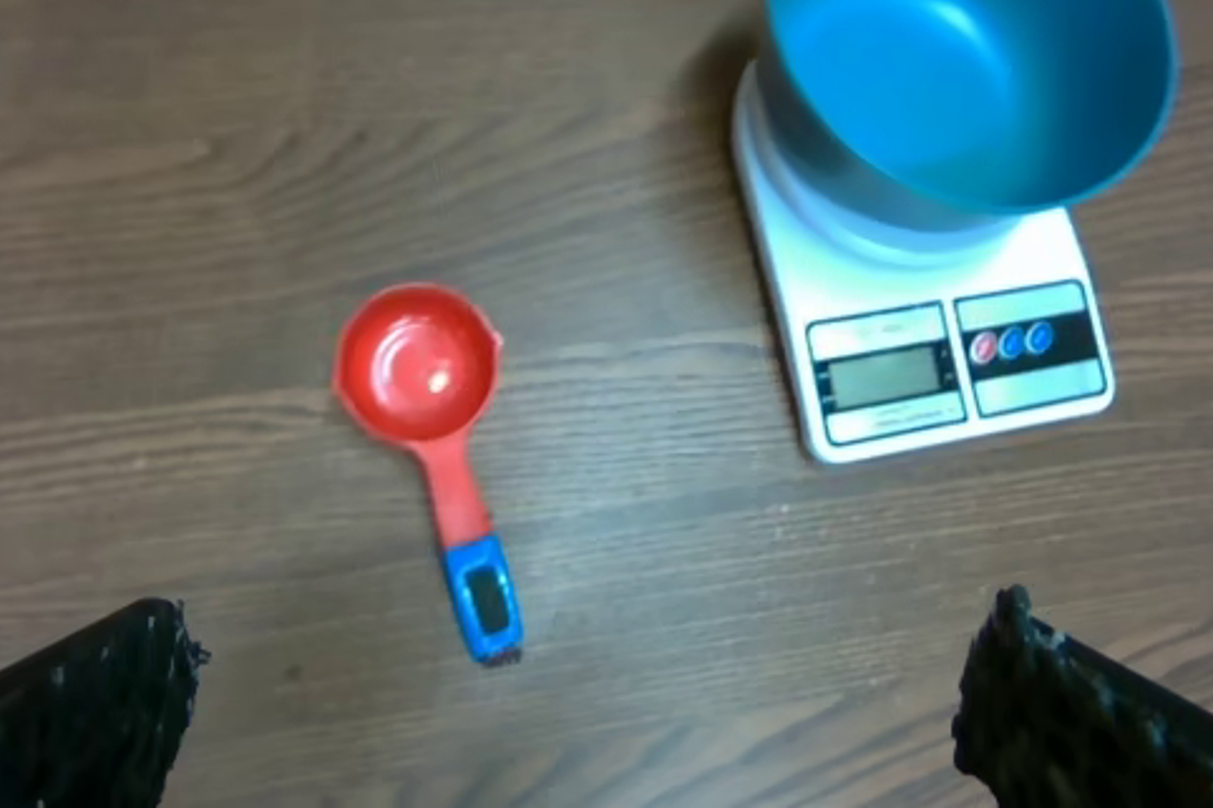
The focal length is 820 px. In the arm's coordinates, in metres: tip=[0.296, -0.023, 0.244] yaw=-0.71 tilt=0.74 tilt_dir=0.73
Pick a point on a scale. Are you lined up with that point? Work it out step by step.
Scale: at (937, 320)
Going straight down, the gripper lands at: (512, 605)
Error right in the picture ≈ 0.185 m
Error up in the picture ≈ 0.124 m
Picture right, in the arm's axes = (cos(yaw), sin(yaw)) = (cos(-0.71), sin(-0.71)) = (0.758, -0.652)
Picture up, in the arm's axes = (-sin(yaw), cos(yaw)) = (0.652, 0.758)
Move = error right × picture right + error up × picture up = 0.185 × (0.758, -0.652) + 0.124 × (0.652, 0.758) = (0.221, -0.027) m
Target = tip + move = (0.296, -0.023) + (0.221, -0.027) = (0.517, -0.050) m
Length of the move = √(0.221² + (-0.027)²) = 0.223 m
Lined up (within 0.02 m)? 0.223 ≥ 0.02, so no
